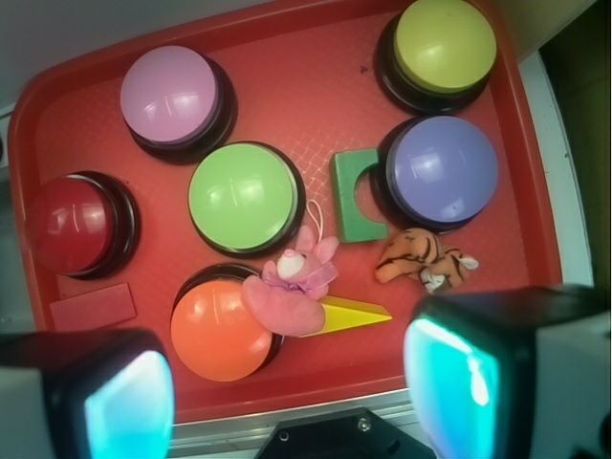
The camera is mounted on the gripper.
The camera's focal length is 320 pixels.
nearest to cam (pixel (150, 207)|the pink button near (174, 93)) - The pink button near (174, 93)
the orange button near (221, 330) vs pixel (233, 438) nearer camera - The orange button near (221, 330)
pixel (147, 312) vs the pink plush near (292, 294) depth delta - 50 mm
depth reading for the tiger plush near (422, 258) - 192 mm
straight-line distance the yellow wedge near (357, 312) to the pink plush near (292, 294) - 47 mm
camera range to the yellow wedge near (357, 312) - 206 mm
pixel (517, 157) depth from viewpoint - 227 mm
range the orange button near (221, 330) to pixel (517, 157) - 249 mm
